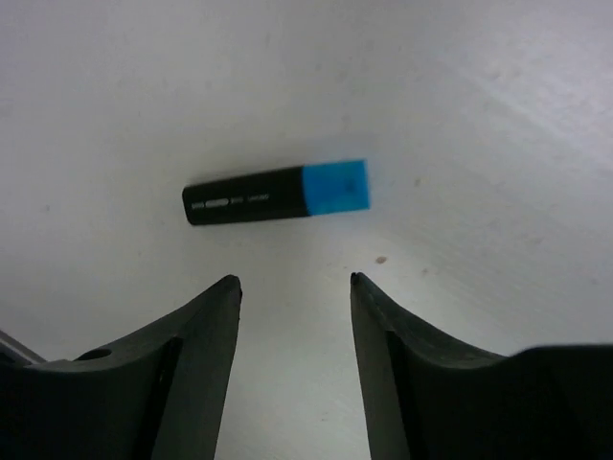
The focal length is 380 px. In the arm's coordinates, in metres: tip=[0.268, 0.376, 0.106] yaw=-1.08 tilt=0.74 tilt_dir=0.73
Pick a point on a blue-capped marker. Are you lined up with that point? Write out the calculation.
Blue-capped marker: pixel (330, 187)
Spot straight below the gripper: (325, 247)
Offset right in the picture ≈ 0.006 m
Offset up in the picture ≈ 0.034 m
Picture right, in the arm's axes = (cos(yaw), sin(yaw)) = (cos(-1.08), sin(-1.08)) = (0.471, -0.882)
Picture up, in the arm's axes = (-sin(yaw), cos(yaw)) = (0.882, 0.471)
Move = offset right × picture right + offset up × picture up = 0.006 × (0.471, -0.882) + 0.034 × (0.882, 0.471) = (0.033, 0.011) m
Goal = tip + move = (0.268, 0.376) + (0.033, 0.011) = (0.301, 0.387) m
Length of the move = √(0.033² + 0.011²) = 0.035 m
Lined up (within 0.02 m)? 0.035 ≥ 0.02, so no
